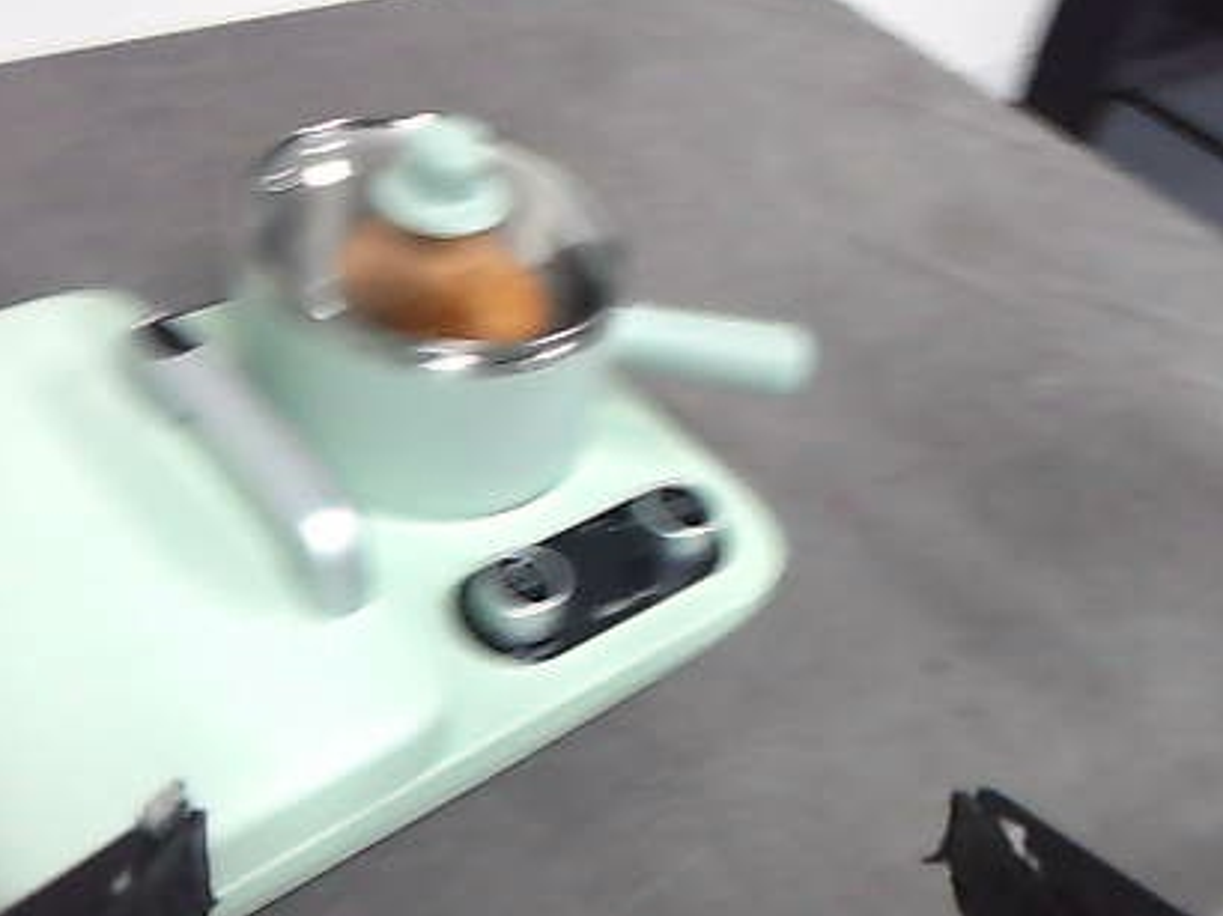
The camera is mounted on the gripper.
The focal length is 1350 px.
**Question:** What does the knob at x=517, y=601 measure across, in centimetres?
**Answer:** Around 4.6 centimetres, I'd say.

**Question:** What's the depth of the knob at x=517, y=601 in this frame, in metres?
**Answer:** Roughly 0.504 metres.

